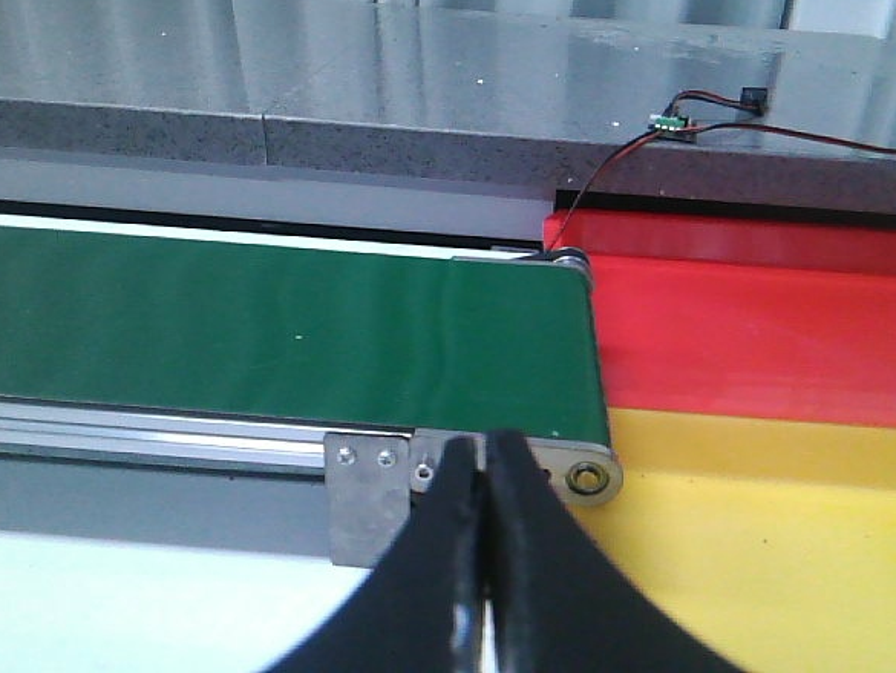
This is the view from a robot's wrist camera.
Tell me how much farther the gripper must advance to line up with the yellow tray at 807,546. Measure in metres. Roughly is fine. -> 0.18 metres
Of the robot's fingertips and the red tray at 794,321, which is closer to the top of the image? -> the red tray at 794,321
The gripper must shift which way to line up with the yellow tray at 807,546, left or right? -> right
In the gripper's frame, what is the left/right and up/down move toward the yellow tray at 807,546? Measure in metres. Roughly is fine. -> right by 0.14 metres, down by 0.15 metres
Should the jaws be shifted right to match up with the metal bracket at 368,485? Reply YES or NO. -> NO
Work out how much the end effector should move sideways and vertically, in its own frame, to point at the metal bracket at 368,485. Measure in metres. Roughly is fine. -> left by 0.05 metres, down by 0.11 metres
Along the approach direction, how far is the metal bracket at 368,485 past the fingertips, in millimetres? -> 152 millimetres
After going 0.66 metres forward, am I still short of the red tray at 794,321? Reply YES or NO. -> NO
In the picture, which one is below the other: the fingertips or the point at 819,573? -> the point at 819,573
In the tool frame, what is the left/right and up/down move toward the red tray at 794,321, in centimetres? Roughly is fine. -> right by 21 centimetres, down by 13 centimetres
